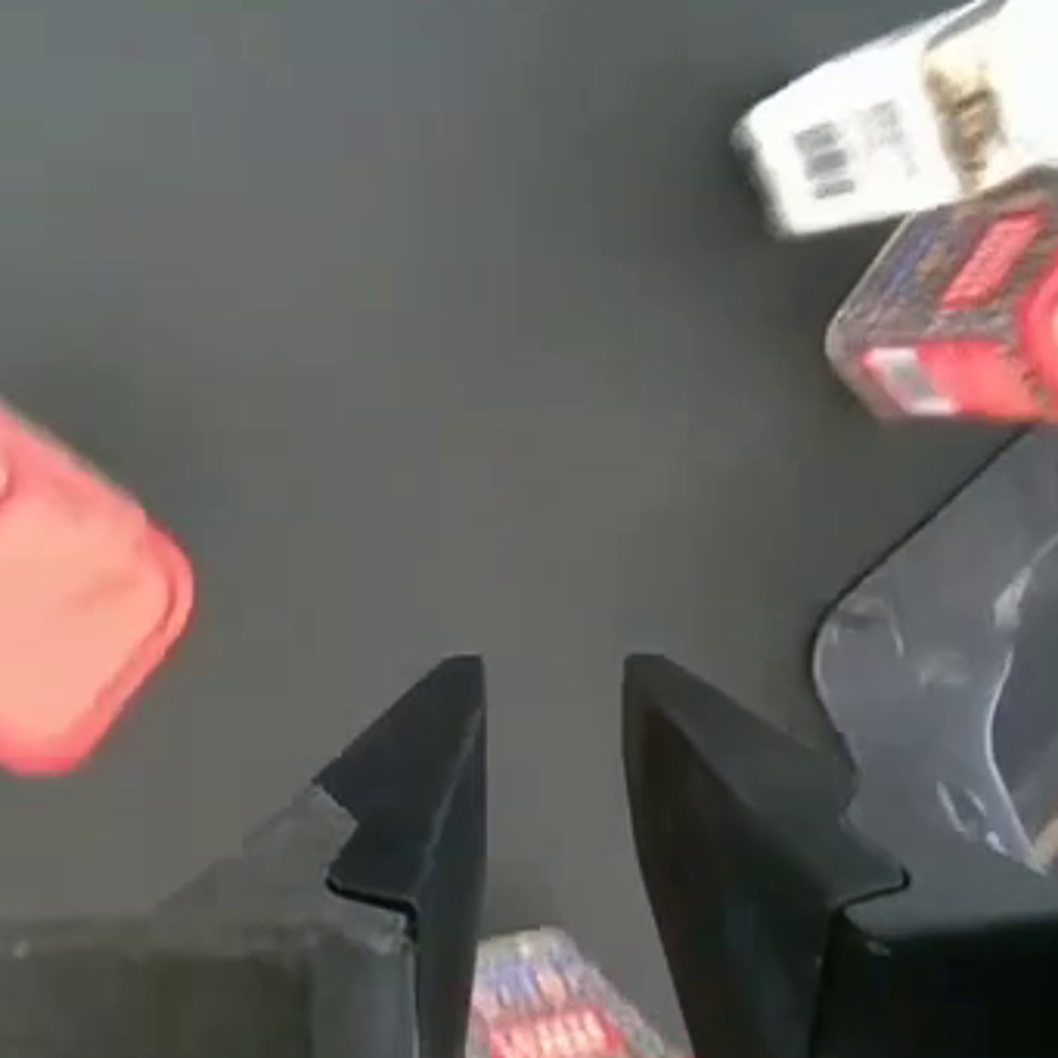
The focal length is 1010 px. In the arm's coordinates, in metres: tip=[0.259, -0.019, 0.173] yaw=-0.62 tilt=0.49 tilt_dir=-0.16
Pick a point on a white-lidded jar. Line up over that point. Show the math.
White-lidded jar: pixel (1022, 85)
Spot straight below the gripper: (201, 519)
Offset right in the picture ~ 0.171 m
Offset up in the picture ~ 0.104 m
Picture right, in the arm's axes = (cos(yaw), sin(yaw)) = (cos(-0.62), sin(-0.62)) = (0.814, -0.581)
Picture up, in the arm's axes = (-sin(yaw), cos(yaw)) = (0.581, 0.814)
Move = offset right * picture right + offset up * picture up = 0.171 * (0.814, -0.581) + 0.104 * (0.581, 0.814) = (0.200, -0.015) m
Goal = tip + move = (0.259, -0.019) + (0.200, -0.015) = (0.459, -0.034) m
Length of the move = sqrt(0.200**2 + (-0.015)**2) = 0.201 m
Lined up already (within 0.02 m)? 0.201 >= 0.02, so no
